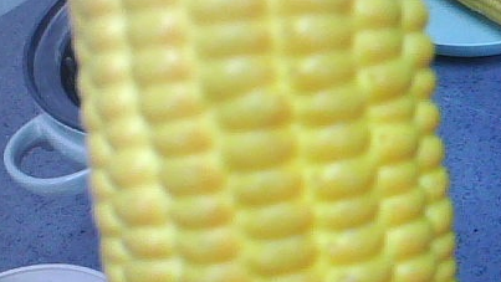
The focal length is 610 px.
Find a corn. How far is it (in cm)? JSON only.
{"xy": [274, 206], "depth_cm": 7.1}
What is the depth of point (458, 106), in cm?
47.2
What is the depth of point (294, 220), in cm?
7.1
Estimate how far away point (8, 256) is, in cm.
44.4
